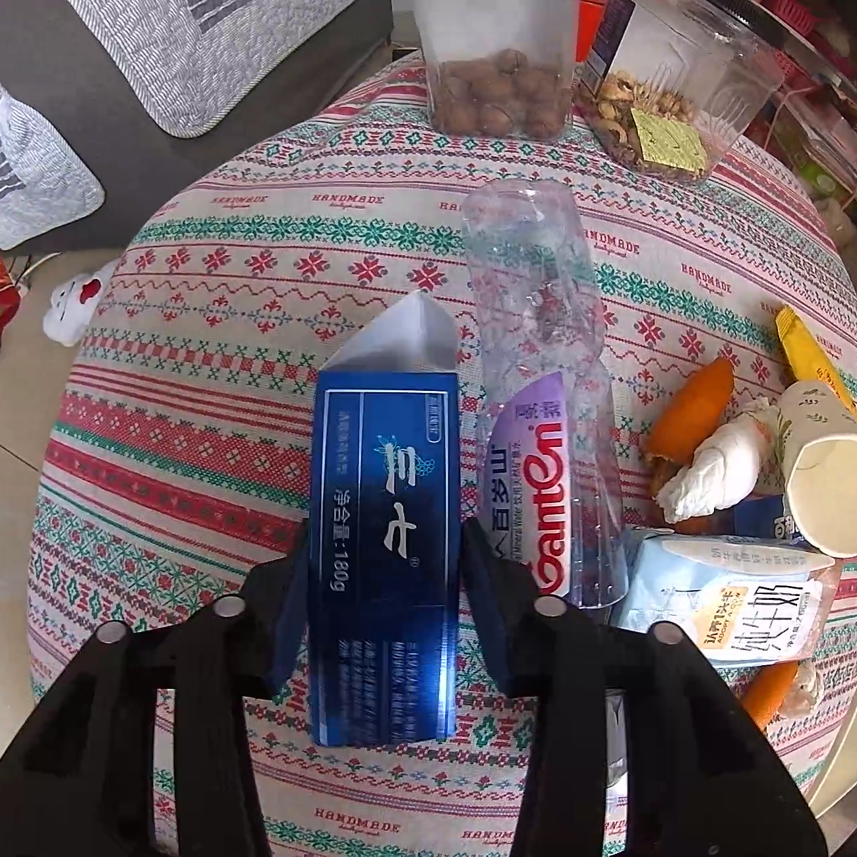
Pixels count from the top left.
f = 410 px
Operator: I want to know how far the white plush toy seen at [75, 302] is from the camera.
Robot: around 44.3 cm
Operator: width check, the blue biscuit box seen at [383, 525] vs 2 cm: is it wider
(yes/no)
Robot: yes
